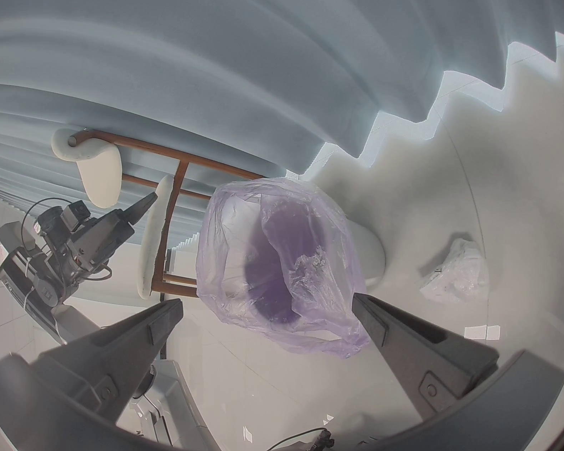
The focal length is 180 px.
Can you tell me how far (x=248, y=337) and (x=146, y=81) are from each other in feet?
3.081

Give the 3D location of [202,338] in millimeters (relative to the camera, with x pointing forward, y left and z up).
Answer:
(1191, 572, -849)

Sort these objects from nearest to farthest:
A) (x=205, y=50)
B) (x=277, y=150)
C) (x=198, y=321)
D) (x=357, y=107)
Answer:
(x=205, y=50) → (x=357, y=107) → (x=277, y=150) → (x=198, y=321)

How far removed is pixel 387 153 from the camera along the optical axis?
1.345ft

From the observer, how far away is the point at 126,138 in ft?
1.249

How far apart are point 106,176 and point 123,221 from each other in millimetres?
487

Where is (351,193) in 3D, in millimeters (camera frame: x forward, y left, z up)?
(482, -189, 85)

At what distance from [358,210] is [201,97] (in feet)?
1.536

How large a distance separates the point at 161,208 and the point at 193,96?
0.285 m

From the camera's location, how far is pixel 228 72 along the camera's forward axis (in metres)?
0.233

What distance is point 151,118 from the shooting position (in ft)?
1.061

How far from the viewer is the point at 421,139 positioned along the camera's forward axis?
34.2cm

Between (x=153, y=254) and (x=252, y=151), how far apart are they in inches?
14.86

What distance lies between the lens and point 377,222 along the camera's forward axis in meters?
0.415

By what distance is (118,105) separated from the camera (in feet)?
0.874

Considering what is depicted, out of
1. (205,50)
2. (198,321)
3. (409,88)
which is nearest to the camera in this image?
(205,50)

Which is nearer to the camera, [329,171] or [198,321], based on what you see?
[329,171]

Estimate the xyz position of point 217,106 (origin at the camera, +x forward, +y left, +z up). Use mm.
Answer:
(365, 150, 277)

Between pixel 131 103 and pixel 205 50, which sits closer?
pixel 205 50

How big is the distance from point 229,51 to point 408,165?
42.7cm

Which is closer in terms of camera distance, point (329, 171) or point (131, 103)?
point (131, 103)

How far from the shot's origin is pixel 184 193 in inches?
30.29

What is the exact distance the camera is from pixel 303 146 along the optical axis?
21.14 inches
